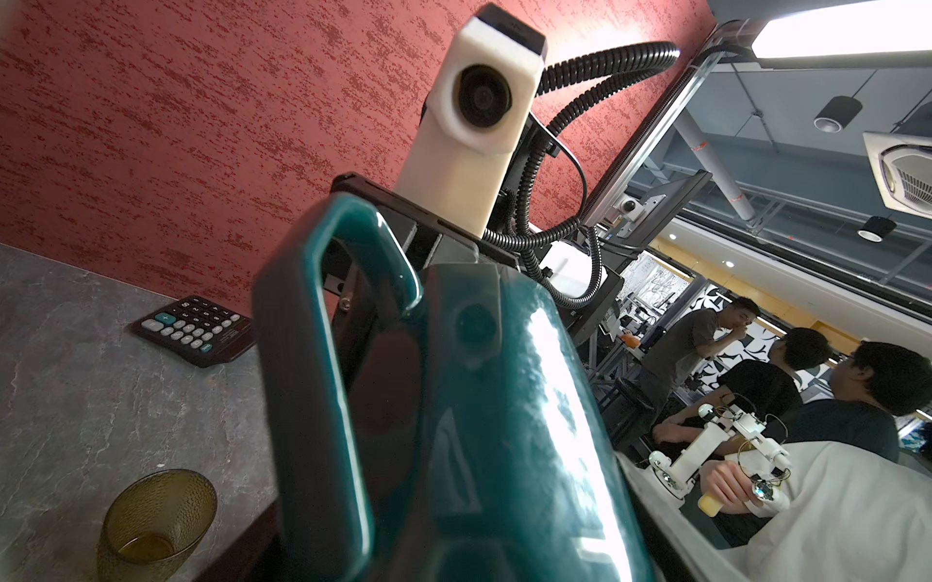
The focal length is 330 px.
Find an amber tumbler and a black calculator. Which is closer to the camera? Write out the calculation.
Amber tumbler: at (160, 516), depth ≈ 31.5 cm
Black calculator: at (208, 334), depth ≈ 50.6 cm
Depths: 31.5 < 50.6
Closer: amber tumbler
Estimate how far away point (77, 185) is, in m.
0.496
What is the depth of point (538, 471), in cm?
6.2
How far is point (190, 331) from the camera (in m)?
0.495
